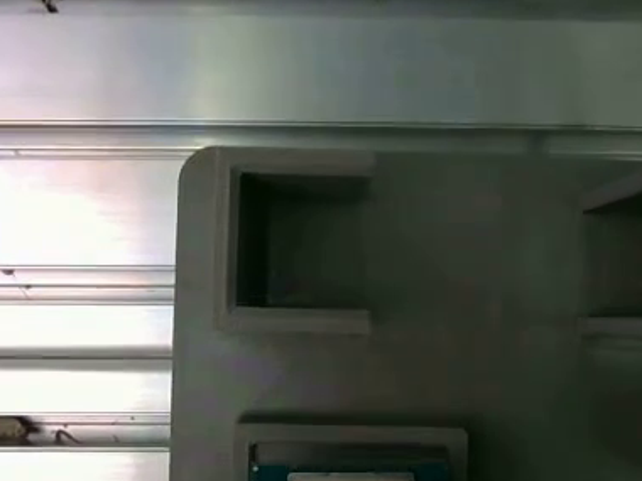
So how far away from us is the spot at pixel <171, 147> in this picture, in cm? No need to be exact. Number only.

19

Taking 10 centimeters as the threshold, is the spot at pixel <44, 86> beyond it from the camera?

Yep

how far is it the spot at pixel <44, 86> to the spot at pixel <171, 147>
(in cm) No need to be exact. Number only.

4

How far into the scene is the spot at pixel <556, 318>, counting from the camera, in cm? No need to be exact. Number only.

18

Camera-to-spot at pixel <612, 275> range, in cm? No need to be exact. Number only.

18

camera to the spot at pixel <553, 470> distance pls
(in cm) No need to be exact. Number only.

17

How far is the spot at pixel <54, 115> from me, looking through this camera, in cm? No need to be exact. Number only.

19

What's the camera's distance to the spot at pixel <59, 120>, in cm? No need to be exact. Number only.

18

